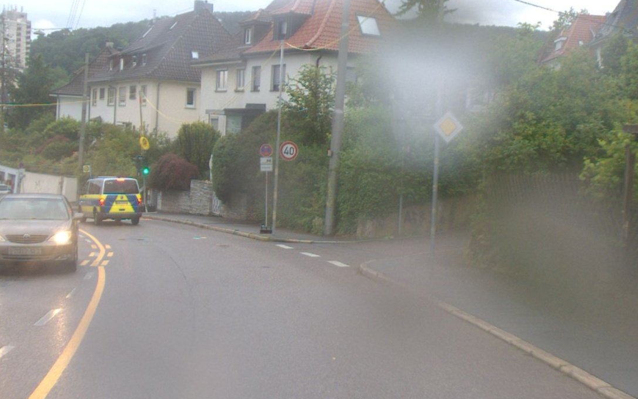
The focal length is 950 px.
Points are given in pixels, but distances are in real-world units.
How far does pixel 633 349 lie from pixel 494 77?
1310 centimetres

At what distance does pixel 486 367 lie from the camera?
873cm

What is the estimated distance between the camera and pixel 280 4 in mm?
58955

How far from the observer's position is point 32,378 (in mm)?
8043

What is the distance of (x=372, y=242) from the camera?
2769 cm

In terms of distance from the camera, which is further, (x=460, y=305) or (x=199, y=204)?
(x=199, y=204)

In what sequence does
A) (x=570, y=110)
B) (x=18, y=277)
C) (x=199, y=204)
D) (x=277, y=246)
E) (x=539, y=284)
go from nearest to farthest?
1. (x=539, y=284)
2. (x=18, y=277)
3. (x=570, y=110)
4. (x=277, y=246)
5. (x=199, y=204)

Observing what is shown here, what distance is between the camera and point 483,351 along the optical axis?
960cm

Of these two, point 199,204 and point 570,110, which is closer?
point 570,110

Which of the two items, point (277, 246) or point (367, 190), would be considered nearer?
point (277, 246)

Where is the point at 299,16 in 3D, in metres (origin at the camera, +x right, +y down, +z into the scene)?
(-1.09, -9.60, 52.45)

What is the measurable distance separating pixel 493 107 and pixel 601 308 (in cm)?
1071

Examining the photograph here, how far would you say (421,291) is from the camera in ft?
48.2

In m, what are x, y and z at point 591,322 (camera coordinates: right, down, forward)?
(3.28, 1.41, 11.34)

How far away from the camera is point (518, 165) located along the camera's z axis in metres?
19.9

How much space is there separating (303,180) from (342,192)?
4.67m

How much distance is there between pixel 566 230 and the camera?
52.6ft

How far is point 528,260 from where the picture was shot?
17599 millimetres

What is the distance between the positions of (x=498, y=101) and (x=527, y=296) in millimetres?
9859

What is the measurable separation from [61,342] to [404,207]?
20.7 metres

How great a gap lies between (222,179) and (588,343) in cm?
3370

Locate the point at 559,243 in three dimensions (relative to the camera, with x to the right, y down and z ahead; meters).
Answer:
(4.15, 0.73, 16.27)

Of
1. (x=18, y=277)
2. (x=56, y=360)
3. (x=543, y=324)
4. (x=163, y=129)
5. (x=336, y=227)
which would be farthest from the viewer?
(x=163, y=129)
